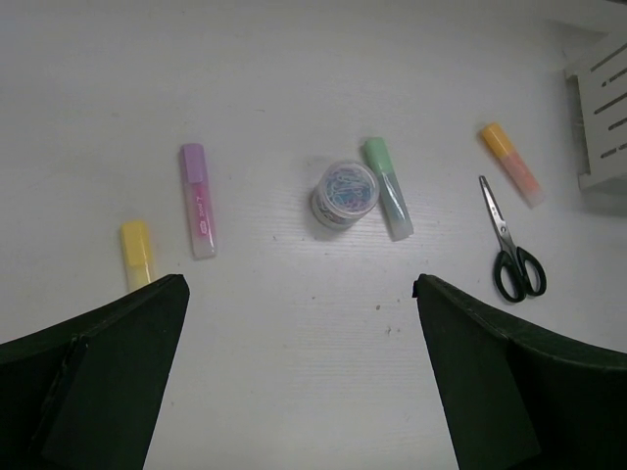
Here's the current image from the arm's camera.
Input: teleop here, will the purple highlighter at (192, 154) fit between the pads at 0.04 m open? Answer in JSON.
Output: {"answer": true}
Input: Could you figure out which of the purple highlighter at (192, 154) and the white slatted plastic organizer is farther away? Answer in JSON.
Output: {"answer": "white slatted plastic organizer"}
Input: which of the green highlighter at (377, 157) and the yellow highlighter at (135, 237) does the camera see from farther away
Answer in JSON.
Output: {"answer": "green highlighter"}
